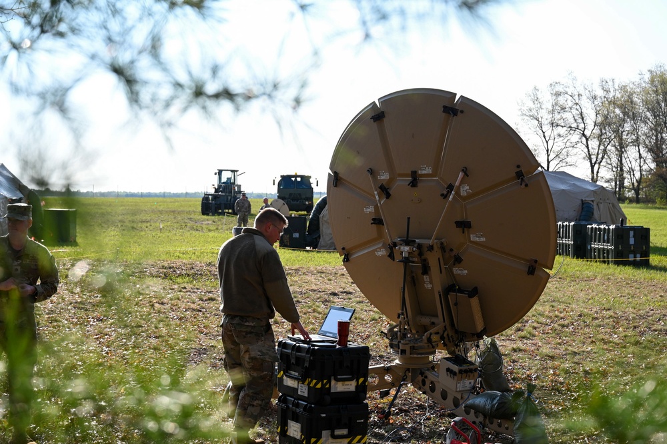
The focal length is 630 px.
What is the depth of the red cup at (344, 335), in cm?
491.4
